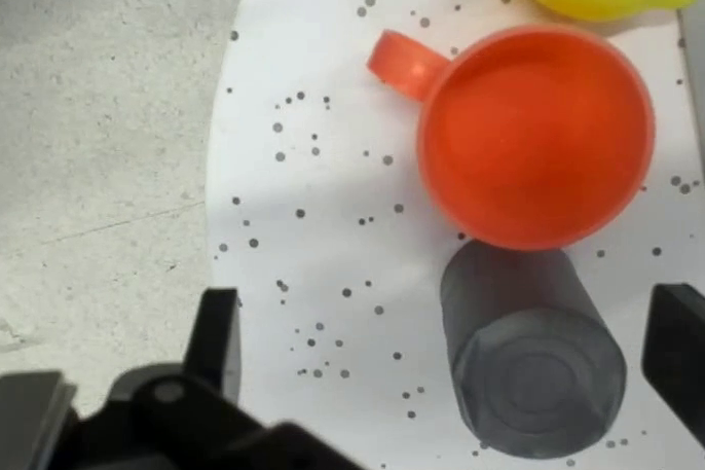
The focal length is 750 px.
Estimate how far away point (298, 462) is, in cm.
9.1
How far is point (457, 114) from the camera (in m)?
0.23
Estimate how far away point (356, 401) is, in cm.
26.6
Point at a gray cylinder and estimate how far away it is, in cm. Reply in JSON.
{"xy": [536, 360], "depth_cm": 18.2}
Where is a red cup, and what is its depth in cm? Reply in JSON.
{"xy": [536, 118], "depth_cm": 22.3}
